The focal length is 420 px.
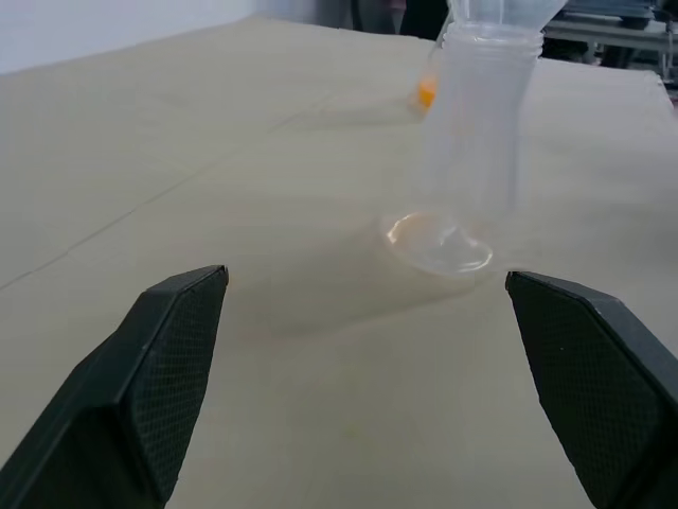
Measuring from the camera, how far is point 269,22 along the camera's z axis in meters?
0.892

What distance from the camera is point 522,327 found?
0.314 ft

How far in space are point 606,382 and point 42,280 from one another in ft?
0.913

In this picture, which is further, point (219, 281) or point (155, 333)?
point (219, 281)

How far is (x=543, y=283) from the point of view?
87mm

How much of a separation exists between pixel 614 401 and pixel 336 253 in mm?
214

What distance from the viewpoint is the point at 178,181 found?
13.39 inches

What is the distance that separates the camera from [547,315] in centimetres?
8.4

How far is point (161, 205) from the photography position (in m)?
0.311

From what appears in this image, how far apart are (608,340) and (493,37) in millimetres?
173

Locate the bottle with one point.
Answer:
[466, 138]

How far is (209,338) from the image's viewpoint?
8.9 cm

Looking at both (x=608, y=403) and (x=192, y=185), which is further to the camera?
(x=192, y=185)

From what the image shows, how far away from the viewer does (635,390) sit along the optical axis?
0.198 ft

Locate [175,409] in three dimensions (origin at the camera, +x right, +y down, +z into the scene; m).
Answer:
(-0.027, 0.026, 0.069)

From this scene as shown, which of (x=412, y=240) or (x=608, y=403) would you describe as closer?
(x=608, y=403)

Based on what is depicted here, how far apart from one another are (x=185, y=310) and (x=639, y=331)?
7.7 centimetres

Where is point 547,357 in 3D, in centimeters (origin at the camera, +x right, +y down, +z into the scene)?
(4.2, 2.1, 8.4)
